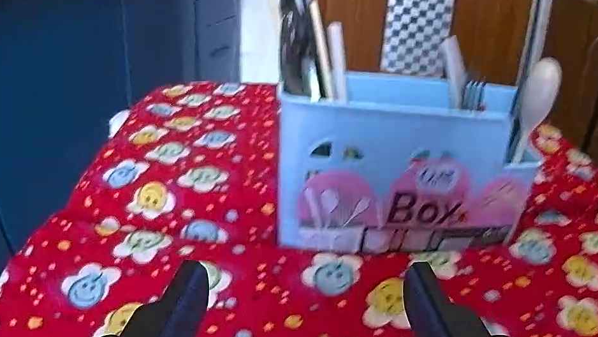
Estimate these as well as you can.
Looking at the light blue utensil box at (383, 170), how wide is it (centimetres)? Tell me briefly. Around 12.6 centimeters, I'd say.
Please report the distance between the lens and the light blue utensil box at (383, 170). Report lengths in centimetres. Tell me briefly. 24.0 centimeters from the camera.
the depth at the white spoon at (546, 75) (centimetres)? Tell me briefly. Roughly 25.7 centimeters from the viewpoint.
